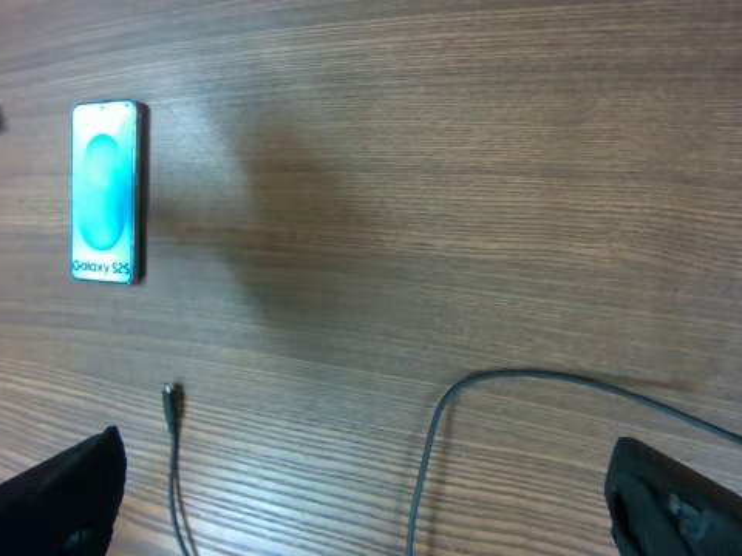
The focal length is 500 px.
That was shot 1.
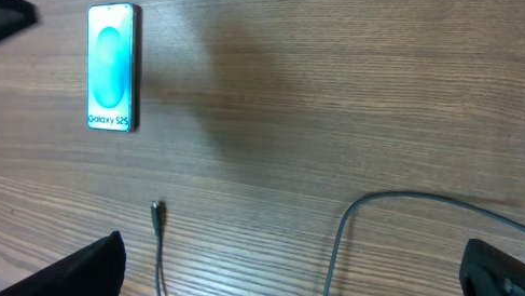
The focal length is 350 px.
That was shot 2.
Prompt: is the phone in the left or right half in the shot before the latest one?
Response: left

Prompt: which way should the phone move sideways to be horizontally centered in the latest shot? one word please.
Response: right

